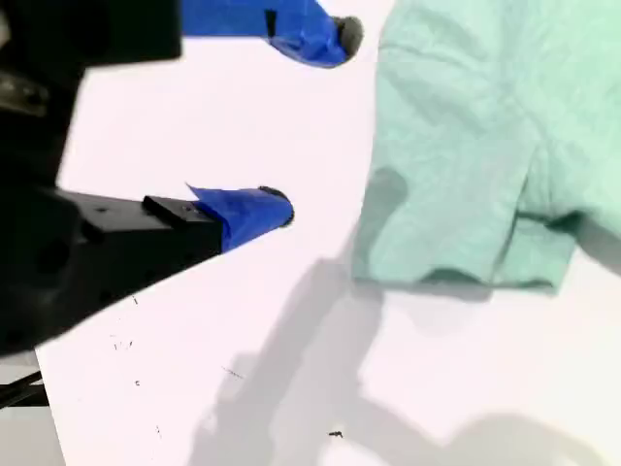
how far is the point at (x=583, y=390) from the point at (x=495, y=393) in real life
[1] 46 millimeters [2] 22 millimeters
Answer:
[2] 22 millimeters
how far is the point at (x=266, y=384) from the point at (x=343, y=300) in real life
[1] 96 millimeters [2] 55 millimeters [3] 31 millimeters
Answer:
[2] 55 millimeters
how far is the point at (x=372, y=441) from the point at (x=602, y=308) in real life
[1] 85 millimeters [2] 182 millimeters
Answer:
[1] 85 millimeters
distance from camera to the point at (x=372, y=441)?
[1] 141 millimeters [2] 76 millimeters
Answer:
[1] 141 millimeters
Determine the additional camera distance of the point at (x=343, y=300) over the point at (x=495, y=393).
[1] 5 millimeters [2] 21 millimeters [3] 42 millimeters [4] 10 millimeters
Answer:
[3] 42 millimeters
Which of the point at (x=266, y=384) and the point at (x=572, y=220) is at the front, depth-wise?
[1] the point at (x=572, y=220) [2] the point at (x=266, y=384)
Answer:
[1] the point at (x=572, y=220)
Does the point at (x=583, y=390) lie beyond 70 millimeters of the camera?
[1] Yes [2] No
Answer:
[1] Yes
